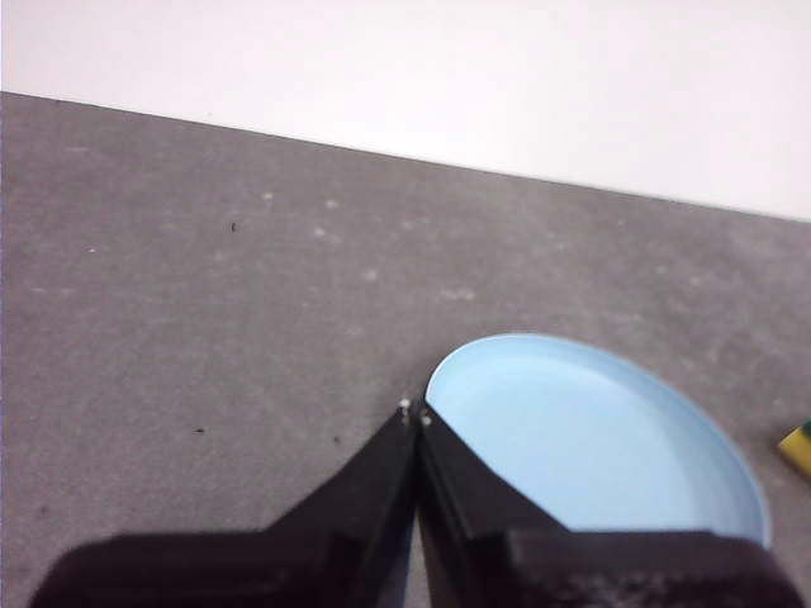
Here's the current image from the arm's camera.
left/right shift for the plate @ 587,433 (cm; count right as positive):
11.0
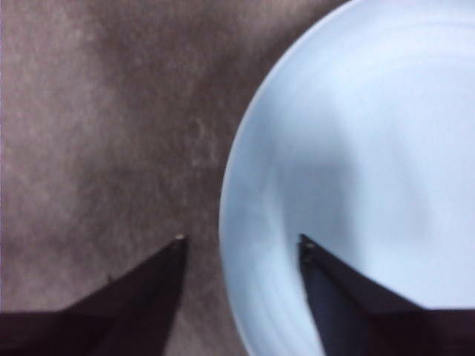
left/right shift for the plate @ 352,156 (cm; positive means right):
4.8
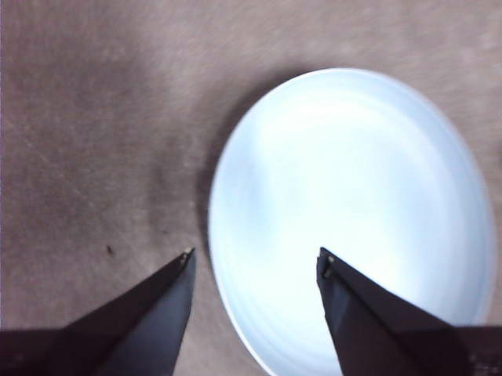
left/right shift for the plate @ 342,162 (cm; positive means right):
5.8
